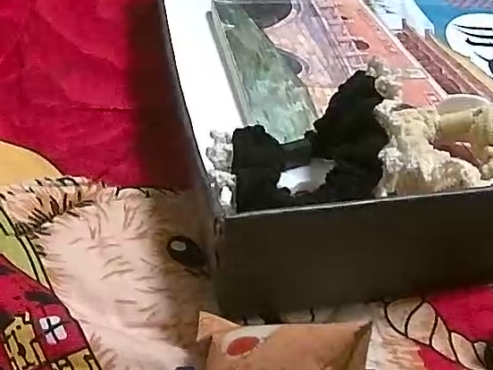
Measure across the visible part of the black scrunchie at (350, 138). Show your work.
Actual size: about 4.3 cm
Opposite edges: (233, 149), (386, 132)
Size in pixels = sqrt((386 - 233)^2 + (149 - 132)^2) = 154 px
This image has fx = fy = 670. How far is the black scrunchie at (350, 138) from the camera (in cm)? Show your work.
Depth = focal length * actual size / size in pixels = 670 * 4.3 / 154 = 18.7 cm
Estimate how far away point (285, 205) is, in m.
0.18
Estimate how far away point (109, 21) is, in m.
0.31
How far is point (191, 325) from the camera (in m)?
0.18
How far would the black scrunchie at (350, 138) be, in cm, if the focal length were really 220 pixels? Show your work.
Depth = focal length * actual size / size in pixels = 220 * 4.3 / 154 = 6.1 cm
